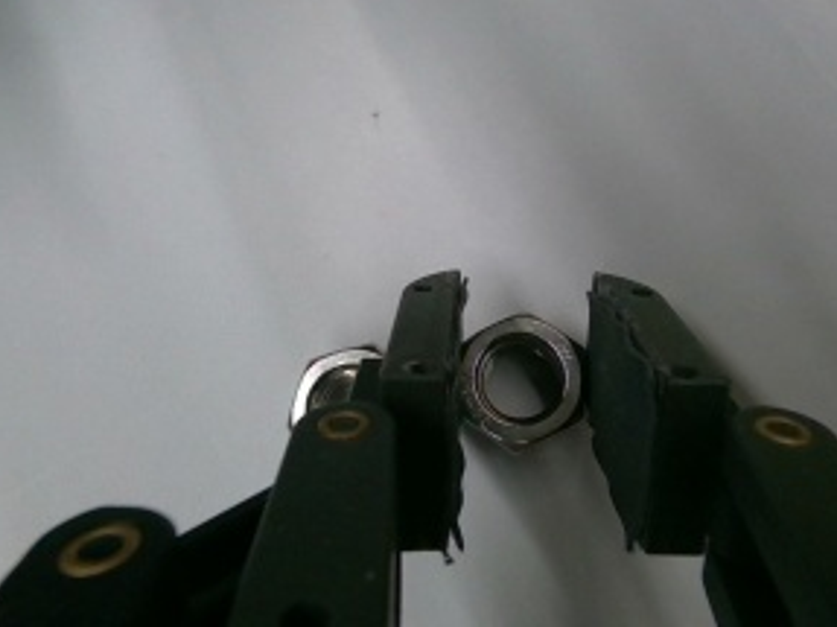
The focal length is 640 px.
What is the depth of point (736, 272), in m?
0.117
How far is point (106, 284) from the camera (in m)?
0.132
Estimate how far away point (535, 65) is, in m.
0.135
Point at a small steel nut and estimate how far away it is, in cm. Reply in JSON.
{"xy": [520, 330], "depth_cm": 9.2}
